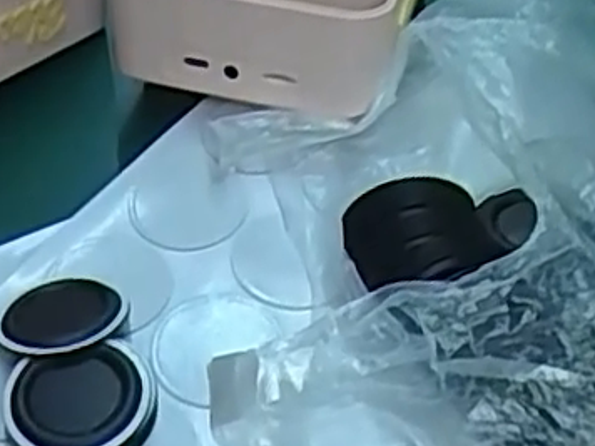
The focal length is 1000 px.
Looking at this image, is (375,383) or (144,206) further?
(144,206)

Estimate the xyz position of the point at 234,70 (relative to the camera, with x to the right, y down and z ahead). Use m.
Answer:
(-0.021, -0.050, 0.325)

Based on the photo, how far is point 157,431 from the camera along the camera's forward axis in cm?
27.0

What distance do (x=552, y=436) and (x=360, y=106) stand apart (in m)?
0.130

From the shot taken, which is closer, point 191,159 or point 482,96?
point 482,96

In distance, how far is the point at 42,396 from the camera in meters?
0.265

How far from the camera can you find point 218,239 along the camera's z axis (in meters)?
0.315

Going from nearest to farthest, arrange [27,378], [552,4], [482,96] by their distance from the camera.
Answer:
1. [27,378]
2. [482,96]
3. [552,4]

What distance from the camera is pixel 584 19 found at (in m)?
0.338

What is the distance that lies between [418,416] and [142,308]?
0.327 feet

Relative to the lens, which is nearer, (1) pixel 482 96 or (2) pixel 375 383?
(2) pixel 375 383

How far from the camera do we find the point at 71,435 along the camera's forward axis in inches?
10.18

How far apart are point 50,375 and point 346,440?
8.1 centimetres

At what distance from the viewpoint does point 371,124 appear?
1.084 ft

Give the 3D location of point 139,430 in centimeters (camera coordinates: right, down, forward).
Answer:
(-4.2, 5.4, 26.3)

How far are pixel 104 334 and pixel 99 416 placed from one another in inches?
0.98

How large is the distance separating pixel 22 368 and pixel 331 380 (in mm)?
95

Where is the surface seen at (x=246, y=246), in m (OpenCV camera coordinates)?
(-0.016, 0.007, 0.314)

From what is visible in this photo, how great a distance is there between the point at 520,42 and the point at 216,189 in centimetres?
10.7

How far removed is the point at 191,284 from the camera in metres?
0.307

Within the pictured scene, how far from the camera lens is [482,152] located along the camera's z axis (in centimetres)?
31.7

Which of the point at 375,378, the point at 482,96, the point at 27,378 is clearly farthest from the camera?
the point at 482,96

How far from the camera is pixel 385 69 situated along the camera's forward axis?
1.046ft
